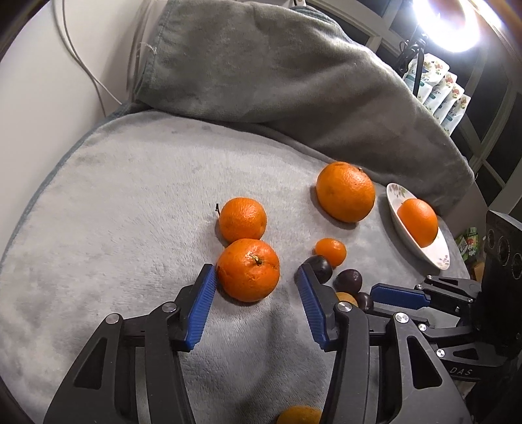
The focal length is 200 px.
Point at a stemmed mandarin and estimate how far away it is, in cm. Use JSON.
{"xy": [247, 268], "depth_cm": 11.0}
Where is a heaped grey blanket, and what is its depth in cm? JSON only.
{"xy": [261, 65], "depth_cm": 20.7}
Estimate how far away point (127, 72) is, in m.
0.20
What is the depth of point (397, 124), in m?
0.25
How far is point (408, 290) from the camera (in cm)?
13.0
